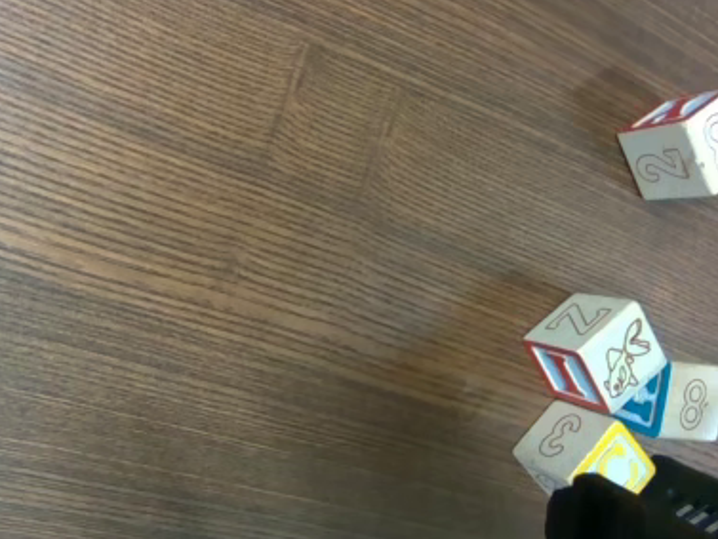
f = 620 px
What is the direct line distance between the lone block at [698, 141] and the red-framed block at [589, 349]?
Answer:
about 8 centimetres
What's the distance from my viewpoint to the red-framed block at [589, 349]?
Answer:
about 22 centimetres
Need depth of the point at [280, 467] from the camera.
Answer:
about 21 centimetres
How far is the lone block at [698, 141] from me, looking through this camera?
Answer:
about 24 centimetres
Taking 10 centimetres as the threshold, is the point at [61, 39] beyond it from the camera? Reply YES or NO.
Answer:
YES
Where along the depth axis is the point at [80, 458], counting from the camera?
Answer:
about 18 centimetres
